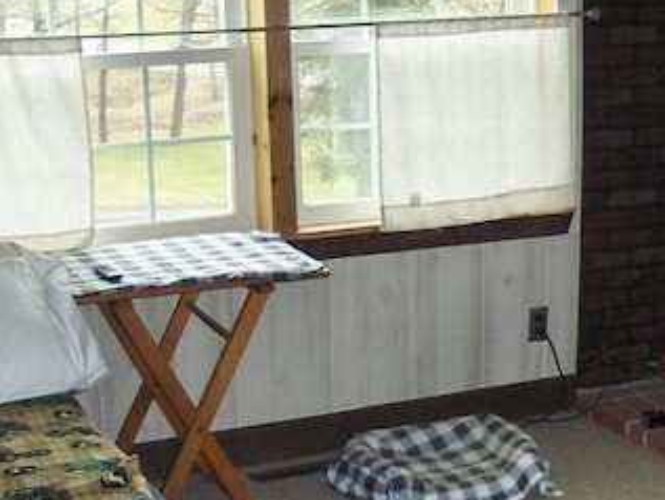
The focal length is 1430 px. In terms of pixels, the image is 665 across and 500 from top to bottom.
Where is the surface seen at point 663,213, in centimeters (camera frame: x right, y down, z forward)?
(117, -13, 503)

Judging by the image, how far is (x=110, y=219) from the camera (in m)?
4.29

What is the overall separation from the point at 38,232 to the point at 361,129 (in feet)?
3.66

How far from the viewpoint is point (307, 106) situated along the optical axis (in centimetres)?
450

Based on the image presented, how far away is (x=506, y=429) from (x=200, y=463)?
0.96 meters

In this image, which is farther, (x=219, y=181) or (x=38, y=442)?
(x=219, y=181)

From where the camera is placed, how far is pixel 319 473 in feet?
14.5

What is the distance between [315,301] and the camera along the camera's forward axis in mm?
4547

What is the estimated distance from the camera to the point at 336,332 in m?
4.59

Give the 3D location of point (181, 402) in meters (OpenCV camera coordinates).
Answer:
(-0.42, 0.42, 3.96)

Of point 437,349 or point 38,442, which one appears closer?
point 38,442

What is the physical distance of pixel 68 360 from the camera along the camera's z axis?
11.5 ft

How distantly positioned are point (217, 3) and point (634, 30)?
147cm

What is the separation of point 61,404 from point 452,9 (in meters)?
1.93

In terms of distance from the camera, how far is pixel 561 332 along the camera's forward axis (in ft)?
16.2

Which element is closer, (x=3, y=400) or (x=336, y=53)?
(x=3, y=400)

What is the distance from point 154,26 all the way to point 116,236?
627 mm

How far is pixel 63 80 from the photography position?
4002 mm

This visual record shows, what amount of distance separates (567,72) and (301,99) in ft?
2.92

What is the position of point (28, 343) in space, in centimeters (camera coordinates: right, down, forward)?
(-73, 22, 346)

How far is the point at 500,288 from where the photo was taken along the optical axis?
4807 millimetres
